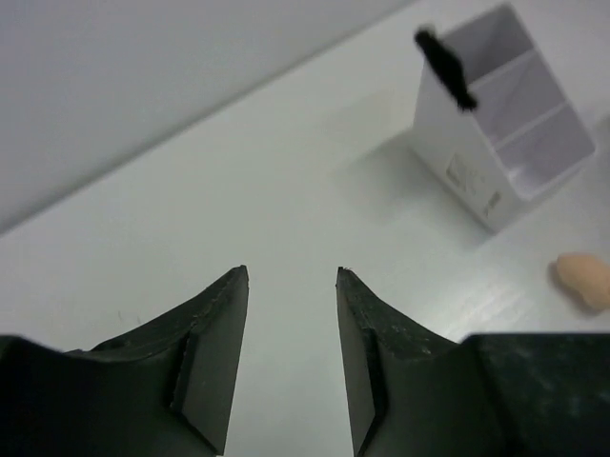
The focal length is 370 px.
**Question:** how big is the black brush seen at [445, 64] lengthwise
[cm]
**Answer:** around 7.6 centimetres

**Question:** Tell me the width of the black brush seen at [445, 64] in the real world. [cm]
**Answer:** around 2.0 centimetres

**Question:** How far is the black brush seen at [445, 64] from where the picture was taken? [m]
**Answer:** around 0.279 metres

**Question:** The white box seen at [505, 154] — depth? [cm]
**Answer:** around 34.4 centimetres

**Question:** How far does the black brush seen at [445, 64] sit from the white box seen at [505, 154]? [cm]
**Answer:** around 11.6 centimetres

